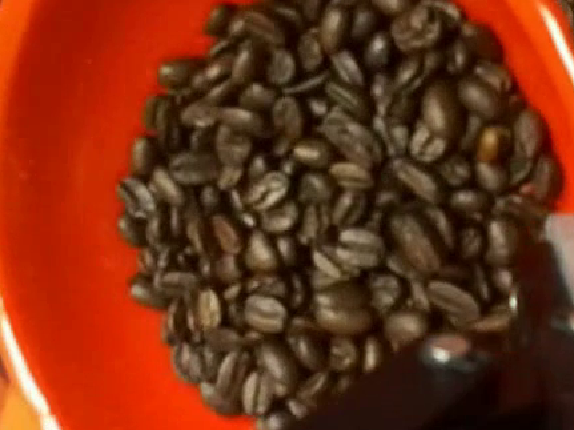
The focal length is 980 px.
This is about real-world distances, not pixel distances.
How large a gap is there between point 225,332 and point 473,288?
6.4cm

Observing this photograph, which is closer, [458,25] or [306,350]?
[458,25]

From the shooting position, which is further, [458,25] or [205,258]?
[205,258]

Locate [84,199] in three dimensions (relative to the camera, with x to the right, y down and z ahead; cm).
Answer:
(-5.0, -0.4, 25.8)

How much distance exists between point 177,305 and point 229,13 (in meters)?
0.073

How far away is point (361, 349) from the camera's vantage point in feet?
0.736

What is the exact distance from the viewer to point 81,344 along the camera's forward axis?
25.2 centimetres

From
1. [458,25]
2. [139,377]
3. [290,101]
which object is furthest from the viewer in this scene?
[139,377]

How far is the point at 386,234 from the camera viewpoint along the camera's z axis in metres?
0.217

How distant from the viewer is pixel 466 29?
0.200 metres

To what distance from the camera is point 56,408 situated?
0.793 feet

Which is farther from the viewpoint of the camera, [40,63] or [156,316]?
[156,316]

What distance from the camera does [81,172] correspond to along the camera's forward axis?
25.5 centimetres

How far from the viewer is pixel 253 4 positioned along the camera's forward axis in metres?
0.231

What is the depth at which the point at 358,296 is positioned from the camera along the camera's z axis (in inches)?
8.71

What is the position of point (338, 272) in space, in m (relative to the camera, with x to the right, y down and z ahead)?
(0.012, 0.013, 0.223)

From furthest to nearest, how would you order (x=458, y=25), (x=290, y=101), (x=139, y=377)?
(x=139, y=377) > (x=290, y=101) > (x=458, y=25)

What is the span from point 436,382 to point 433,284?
97 mm

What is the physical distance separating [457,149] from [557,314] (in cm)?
8.1

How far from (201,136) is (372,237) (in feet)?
0.172

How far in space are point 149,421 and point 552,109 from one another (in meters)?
0.126

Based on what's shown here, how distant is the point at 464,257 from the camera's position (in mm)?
209

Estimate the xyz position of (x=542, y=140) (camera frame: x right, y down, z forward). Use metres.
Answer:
(0.053, -0.015, 0.198)
